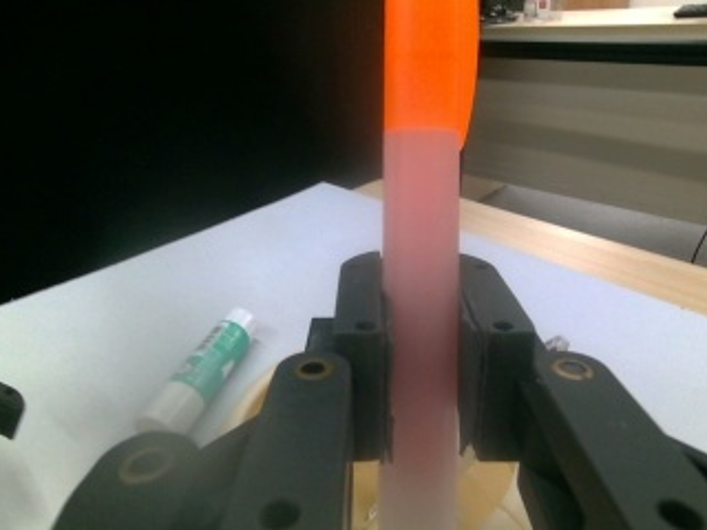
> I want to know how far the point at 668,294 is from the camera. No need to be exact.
About 36 cm from the camera.
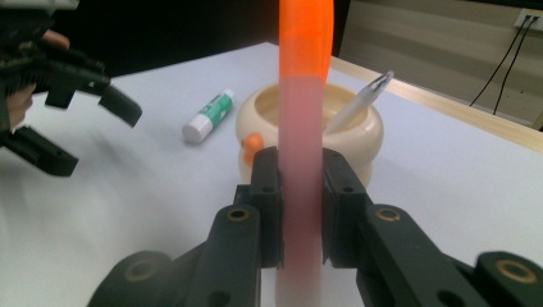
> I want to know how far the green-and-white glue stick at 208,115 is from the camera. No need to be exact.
About 32 cm from the camera.
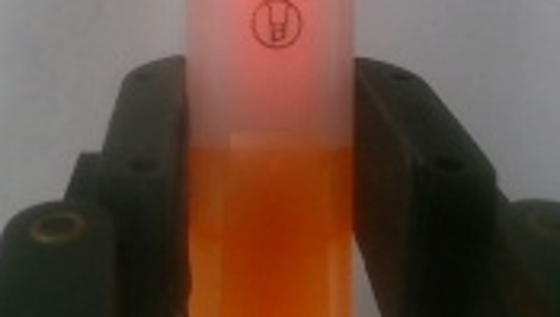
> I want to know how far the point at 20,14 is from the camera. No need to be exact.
About 13 cm from the camera.
